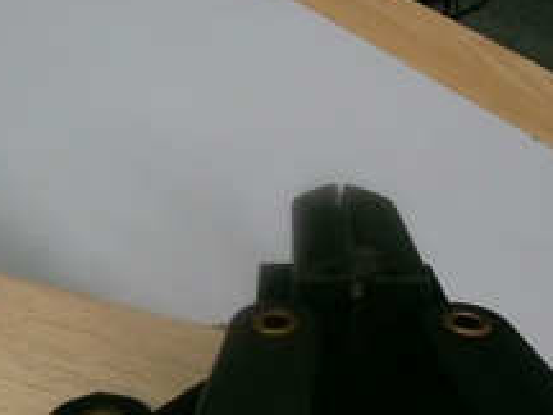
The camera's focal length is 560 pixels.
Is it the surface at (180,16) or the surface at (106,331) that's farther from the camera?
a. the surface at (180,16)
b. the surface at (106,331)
a.
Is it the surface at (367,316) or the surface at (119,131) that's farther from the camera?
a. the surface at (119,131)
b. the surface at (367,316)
a.
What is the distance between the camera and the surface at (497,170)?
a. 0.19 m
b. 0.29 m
b.
